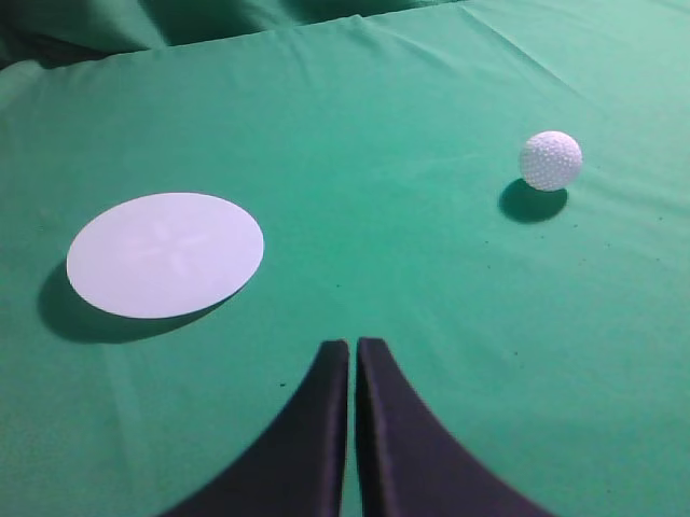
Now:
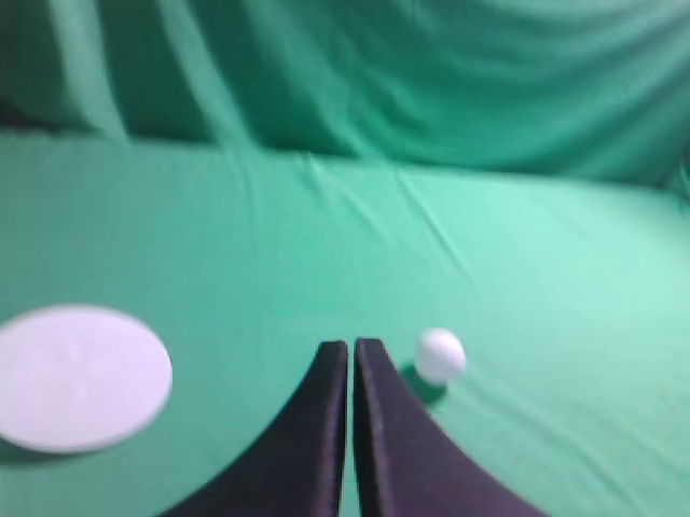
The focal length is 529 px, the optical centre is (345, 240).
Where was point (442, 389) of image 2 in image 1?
[560, 196]
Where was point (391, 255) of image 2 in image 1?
[471, 84]
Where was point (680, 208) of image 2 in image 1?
out of view
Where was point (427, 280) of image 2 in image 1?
[518, 98]
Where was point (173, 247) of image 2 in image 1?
[235, 129]
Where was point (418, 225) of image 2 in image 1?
[496, 49]
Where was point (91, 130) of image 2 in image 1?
[132, 49]
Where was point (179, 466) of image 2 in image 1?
[288, 315]
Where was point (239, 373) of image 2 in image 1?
[330, 224]
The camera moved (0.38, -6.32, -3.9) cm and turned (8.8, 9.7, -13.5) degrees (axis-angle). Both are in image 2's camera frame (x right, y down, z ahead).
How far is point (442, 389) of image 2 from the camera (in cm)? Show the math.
Same point in image 1: (560, 196)
Lens distortion: small
Corrected for the turn = (560, 196) rotated by (-8.8, -9.7, 13.5) degrees = (458, 316)
Disparity in y = 316 - 389 = -73 px
Pixels from centre = 316 - 240 = 76 px
Depth = (focal length * move down - pixels from centre * move ahead) / disparity = (529 * (-6.32) - 76 * (-3.9)) / (-73) = (-3343.28 - (-296.4)) / (-73) = -3046.88 / (-73) = 41.7 cm
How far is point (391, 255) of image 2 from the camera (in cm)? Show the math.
Same point in image 1: (471, 84)
Lens distortion: small
Corrected for the turn = (471, 84) rotated by (-8.8, -9.7, 13.5) degrees = (399, 193)
Disparity in y = 193 - 255 = -62 px
Pixels from centre = 193 - 240 = -47 px
Depth = (focal length * move down - pixels from centre * move ahead) / disparity = (529 * (-6.32) - (-47) * (-3.9)) / (-62) = (-3343.28 - 183.3) / (-62) = -3526.58 / (-62) = 56.9 cm
